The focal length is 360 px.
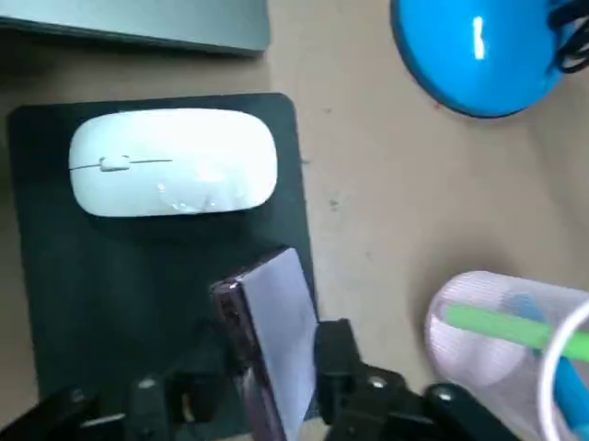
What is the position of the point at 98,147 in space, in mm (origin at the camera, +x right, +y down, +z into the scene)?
(-104, -40, 184)

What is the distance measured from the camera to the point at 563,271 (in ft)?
0.865

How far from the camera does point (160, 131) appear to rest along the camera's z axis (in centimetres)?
18.7

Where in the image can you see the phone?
(276,322)

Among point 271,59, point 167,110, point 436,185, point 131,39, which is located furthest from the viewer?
point 436,185

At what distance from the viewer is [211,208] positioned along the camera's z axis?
0.193 metres

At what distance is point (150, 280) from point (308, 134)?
13.2 centimetres

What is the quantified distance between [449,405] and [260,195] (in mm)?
142

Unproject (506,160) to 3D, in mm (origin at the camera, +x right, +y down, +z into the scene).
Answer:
(151, -46, 255)

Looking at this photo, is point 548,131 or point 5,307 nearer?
point 5,307

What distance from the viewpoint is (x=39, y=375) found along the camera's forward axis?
0.197m

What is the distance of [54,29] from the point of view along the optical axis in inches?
5.97

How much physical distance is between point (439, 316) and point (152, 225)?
18.8 cm

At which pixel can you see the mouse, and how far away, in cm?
(174, 162), 18.8 cm

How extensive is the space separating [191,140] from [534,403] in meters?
0.208

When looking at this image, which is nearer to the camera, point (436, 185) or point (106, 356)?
point (106, 356)

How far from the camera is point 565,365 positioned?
0.610ft

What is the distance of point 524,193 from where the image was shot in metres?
0.258

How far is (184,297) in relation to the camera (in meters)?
0.212
